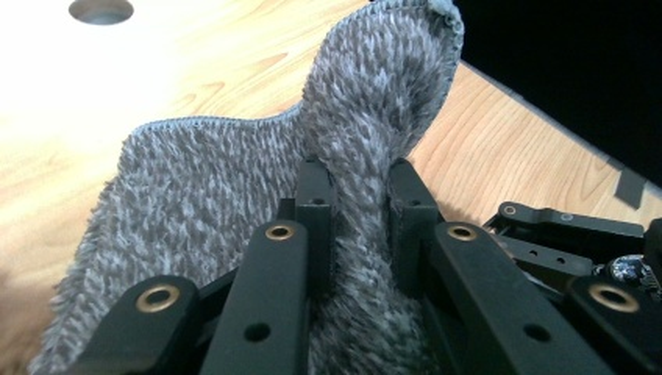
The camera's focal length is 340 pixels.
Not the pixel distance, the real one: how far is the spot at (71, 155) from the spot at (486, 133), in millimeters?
326 millimeters

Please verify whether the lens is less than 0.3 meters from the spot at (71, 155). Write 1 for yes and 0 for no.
1

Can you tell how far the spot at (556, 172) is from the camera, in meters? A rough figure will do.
0.30 meters

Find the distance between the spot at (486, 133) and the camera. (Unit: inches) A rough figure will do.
12 inches

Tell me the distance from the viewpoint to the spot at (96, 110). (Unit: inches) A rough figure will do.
9 inches

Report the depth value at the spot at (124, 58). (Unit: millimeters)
272 millimeters

